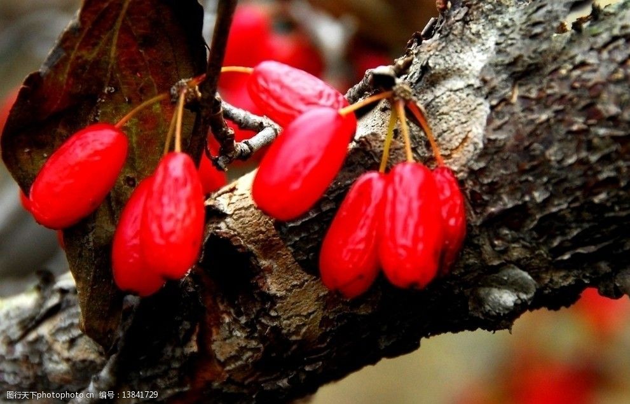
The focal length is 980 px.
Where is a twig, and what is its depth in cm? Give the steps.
Location: (249, 144)
Edges: (219, 168), (262, 116)
Size in the image = √((262 - 219)² + (168 - 116)²) = 67 px
True size ≈ 1.0 cm
Depth = focal length × true size / size in the image = 980 × 1.0 / 67 = 14.6 cm
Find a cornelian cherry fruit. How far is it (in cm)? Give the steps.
Location: (173, 217)
Edges: (168, 277), (178, 151)
Size in the image = √((178 - 168)² + (277 - 151)²) = 126 px
True size ≈ 1.5 cm
Depth = focal length × true size / size in the image = 980 × 1.5 / 126 = 11.7 cm
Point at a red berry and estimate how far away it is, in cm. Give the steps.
Location: (355, 238)
Edges: (341, 292), (371, 171)
Size in the image = √((371 - 341)² + (292 - 171)²) = 125 px
True size ≈ 1.6 cm
Depth = focal length × true size / size in the image = 980 × 1.6 / 125 = 12.5 cm
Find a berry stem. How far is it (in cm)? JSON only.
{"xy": [388, 139], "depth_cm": 12.5}
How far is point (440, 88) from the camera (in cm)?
13.7
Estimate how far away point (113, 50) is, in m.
0.130
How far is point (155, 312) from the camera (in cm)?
15.0
